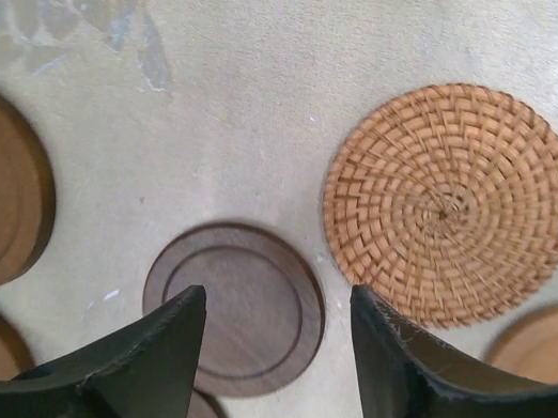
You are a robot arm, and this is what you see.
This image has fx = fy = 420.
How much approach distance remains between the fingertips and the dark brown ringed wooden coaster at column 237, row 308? ~2.5 cm.
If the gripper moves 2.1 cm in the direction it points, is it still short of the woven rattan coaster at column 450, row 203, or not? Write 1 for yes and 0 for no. 1
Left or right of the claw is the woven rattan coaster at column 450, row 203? Right.
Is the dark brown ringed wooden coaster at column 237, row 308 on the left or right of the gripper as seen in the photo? Left.
